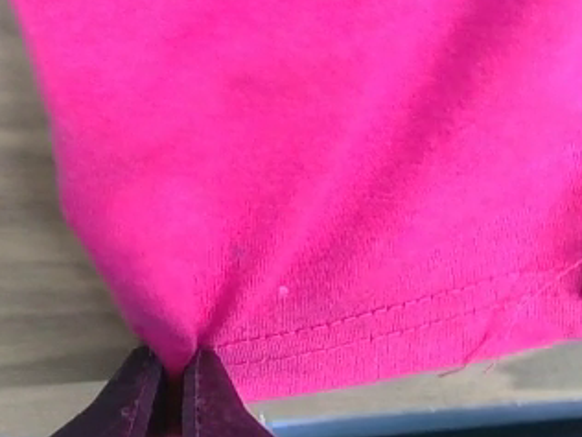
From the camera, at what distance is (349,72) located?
117 millimetres

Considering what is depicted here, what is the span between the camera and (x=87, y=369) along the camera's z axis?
5.46 inches

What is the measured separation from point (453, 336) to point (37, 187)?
9.3 cm

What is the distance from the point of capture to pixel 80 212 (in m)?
0.12

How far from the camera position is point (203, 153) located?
4.59 inches

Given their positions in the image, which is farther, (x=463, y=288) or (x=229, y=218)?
(x=463, y=288)

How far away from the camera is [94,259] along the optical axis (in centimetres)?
12.2

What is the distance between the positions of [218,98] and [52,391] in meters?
0.07

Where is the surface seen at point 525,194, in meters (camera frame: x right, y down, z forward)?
(0.044, -0.004, 0.142)

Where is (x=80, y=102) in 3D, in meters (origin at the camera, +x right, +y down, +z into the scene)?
(-0.031, -0.017, 0.106)

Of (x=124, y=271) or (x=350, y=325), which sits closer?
(x=124, y=271)

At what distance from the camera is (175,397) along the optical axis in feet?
0.44

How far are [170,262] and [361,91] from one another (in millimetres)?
42

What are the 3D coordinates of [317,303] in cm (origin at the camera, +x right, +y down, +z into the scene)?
(0.5, 1.6, 13.9)

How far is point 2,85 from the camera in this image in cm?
10.2

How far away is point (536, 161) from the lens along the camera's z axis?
138 millimetres

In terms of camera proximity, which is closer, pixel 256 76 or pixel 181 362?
pixel 256 76

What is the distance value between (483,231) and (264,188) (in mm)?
48

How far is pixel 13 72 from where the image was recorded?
10.1cm

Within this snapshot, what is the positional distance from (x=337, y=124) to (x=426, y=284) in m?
0.04
